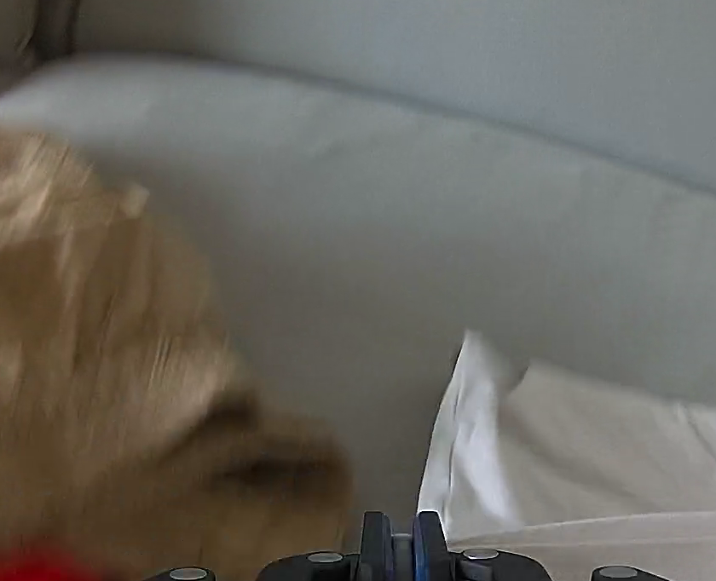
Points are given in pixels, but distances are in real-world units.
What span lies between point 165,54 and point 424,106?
0.27m

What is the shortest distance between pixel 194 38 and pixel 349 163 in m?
0.28

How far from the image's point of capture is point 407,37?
55.9cm

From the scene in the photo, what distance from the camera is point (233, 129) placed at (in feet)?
1.56

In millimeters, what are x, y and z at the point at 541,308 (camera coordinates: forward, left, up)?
(371, -110, -10)

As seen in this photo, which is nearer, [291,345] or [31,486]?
[31,486]

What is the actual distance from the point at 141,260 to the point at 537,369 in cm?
20.9

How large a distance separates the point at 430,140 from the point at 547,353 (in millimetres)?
222

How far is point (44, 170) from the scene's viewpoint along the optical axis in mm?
285

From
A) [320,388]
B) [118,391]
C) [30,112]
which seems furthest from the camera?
[30,112]

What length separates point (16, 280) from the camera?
0.22 metres

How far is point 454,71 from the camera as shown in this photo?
560 mm

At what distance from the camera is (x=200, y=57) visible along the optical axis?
0.61 metres

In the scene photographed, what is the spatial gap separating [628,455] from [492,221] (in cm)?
19.5

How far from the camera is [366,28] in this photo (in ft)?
1.86

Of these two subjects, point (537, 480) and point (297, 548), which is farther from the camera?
point (537, 480)

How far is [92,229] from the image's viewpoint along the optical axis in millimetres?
240

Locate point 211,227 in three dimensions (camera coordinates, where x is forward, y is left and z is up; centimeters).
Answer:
(38.8, 9.1, 4.0)

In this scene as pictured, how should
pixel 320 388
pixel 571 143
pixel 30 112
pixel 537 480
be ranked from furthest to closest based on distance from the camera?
pixel 571 143 > pixel 30 112 > pixel 320 388 > pixel 537 480

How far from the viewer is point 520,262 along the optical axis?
0.40 meters

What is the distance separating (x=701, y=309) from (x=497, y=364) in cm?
18.2

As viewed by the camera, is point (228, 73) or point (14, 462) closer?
point (14, 462)

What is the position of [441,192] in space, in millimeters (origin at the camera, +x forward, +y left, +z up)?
(444, -58, 70)
